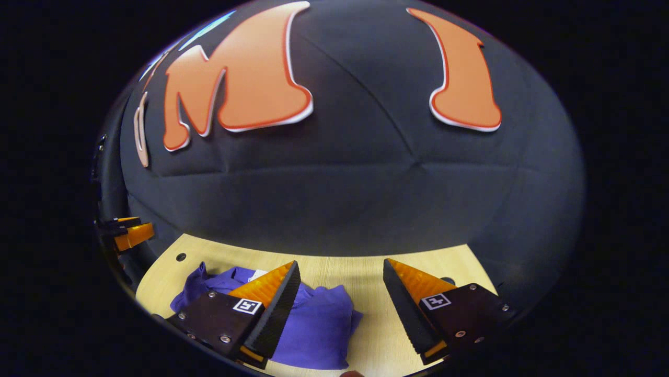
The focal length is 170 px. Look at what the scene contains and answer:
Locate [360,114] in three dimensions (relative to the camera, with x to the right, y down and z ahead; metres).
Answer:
(0.028, -0.104, 0.175)

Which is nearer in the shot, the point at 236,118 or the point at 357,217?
the point at 236,118

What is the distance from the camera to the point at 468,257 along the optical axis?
329 millimetres

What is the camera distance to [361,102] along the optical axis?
16.5cm

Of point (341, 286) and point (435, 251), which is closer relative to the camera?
point (341, 286)

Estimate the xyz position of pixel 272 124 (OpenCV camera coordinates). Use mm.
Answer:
(-80, -97, 185)

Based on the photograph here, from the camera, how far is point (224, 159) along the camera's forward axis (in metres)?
0.224

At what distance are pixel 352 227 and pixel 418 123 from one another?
0.735 feet

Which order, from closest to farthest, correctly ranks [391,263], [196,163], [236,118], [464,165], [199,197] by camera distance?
[391,263], [236,118], [464,165], [196,163], [199,197]

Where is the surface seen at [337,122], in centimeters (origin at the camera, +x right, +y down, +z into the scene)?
(0.1, -9.4, 18.4)

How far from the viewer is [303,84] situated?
15.1 cm

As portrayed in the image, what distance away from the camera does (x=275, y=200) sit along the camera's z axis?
271 millimetres

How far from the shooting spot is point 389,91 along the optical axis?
0.153 metres

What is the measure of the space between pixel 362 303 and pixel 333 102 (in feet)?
1.297

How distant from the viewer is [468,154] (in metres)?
0.187

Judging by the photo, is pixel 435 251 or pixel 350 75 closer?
pixel 350 75

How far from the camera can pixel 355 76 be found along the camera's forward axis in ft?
0.474

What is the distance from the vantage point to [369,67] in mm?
135

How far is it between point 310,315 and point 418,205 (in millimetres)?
311

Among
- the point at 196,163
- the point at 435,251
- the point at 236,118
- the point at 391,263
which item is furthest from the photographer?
the point at 435,251

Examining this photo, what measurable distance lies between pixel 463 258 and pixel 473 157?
338 millimetres

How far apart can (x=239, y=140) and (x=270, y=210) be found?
152mm

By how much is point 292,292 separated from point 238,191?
0.231 m
